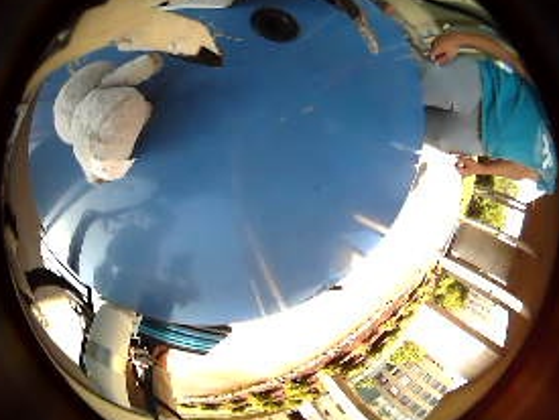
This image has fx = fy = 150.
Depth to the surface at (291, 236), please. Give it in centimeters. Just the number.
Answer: 24.6
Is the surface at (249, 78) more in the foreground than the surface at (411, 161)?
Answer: Yes
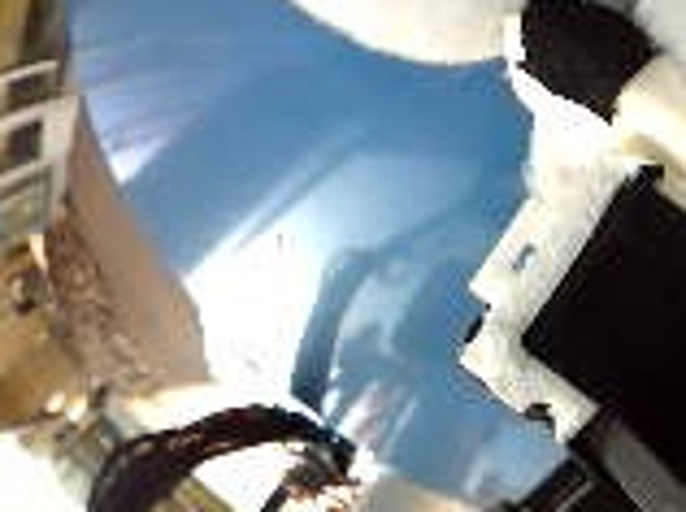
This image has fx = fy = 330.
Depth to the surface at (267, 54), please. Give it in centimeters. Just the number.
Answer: 11.9
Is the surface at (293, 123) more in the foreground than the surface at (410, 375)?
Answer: Yes
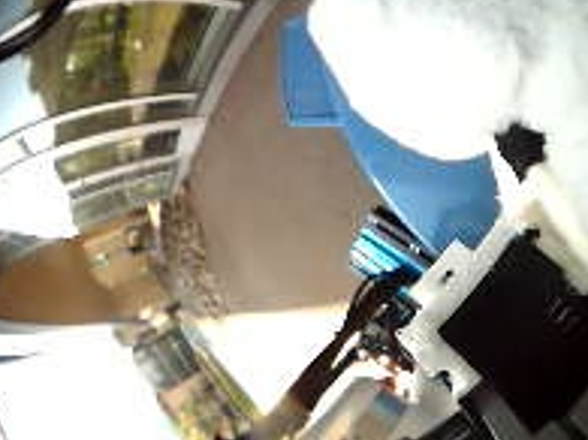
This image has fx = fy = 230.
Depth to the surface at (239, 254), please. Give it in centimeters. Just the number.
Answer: 300.5
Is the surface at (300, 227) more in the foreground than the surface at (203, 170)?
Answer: Yes
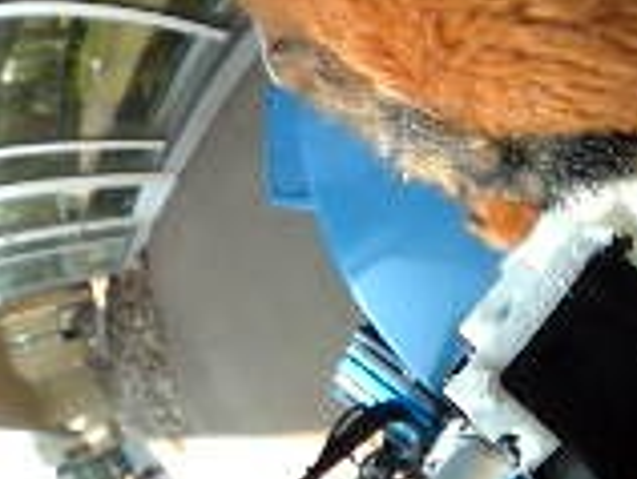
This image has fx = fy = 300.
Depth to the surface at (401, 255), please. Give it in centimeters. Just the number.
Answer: 39.7
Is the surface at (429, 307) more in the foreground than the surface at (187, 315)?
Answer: Yes
